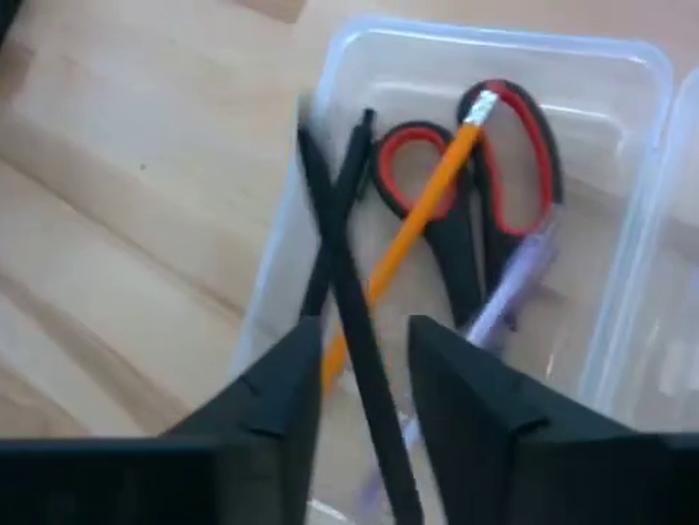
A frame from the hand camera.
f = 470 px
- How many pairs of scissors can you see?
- One pair
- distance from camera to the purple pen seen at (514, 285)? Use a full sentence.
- As far as I can tell, the purple pen seen at (514, 285) is 19 centimeters from the camera.
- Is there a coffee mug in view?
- No, there is no coffee mug in view.
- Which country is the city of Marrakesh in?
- Morocco
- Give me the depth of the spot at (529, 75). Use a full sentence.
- The spot at (529, 75) lies at roughly 22 centimeters from the camera.
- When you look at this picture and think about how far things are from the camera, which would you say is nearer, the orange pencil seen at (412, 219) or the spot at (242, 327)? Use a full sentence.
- In this photo, of the orange pencil seen at (412, 219) and the spot at (242, 327), the one closer to the camera is the orange pencil seen at (412, 219).
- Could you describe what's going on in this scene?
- A clear plastic container on a light wooden surface holds scissors with black and red handles, along with writing tools in orange, purple and black. The dark fingers of a gripper reach in from the bottom, around a long black stick-like item.
